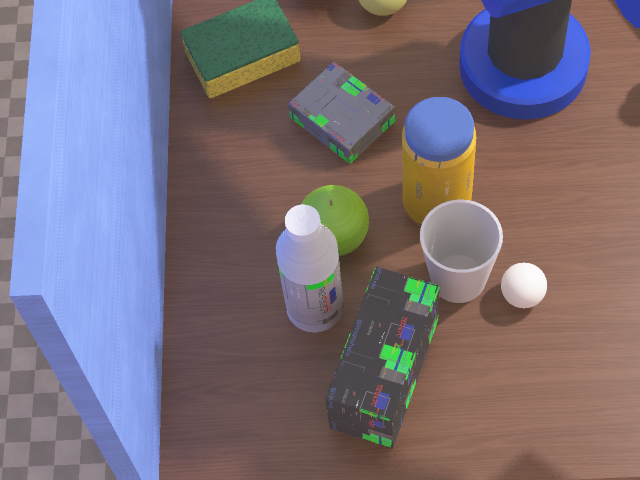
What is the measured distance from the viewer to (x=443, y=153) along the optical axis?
4.154ft

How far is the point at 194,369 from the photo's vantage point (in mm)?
1339

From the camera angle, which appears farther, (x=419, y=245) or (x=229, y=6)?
(x=229, y=6)

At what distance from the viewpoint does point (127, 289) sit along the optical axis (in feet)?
3.865

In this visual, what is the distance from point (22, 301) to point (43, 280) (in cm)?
1.9

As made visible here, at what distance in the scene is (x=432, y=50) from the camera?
58.68 inches

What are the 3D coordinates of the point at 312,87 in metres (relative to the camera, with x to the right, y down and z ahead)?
(-0.008, -0.155, 1.442)

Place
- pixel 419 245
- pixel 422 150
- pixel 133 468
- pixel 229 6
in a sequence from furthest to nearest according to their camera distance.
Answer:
pixel 229 6 → pixel 419 245 → pixel 422 150 → pixel 133 468

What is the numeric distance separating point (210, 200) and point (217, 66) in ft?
0.461

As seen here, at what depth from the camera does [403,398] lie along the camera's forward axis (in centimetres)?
125.9

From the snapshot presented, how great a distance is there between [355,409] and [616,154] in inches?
15.70

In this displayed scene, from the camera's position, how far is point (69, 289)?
0.957 m

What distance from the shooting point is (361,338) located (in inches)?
49.60

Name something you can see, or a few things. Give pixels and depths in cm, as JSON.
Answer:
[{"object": "cup", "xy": [460, 247], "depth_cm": 136.3}, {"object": "ball", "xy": [524, 285], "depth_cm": 131.4}]

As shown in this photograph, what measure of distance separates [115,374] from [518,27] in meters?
0.525

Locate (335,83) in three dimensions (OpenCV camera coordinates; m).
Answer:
(0.016, -0.159, 1.443)

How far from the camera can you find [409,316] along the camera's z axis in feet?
4.156

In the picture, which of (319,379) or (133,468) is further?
(319,379)
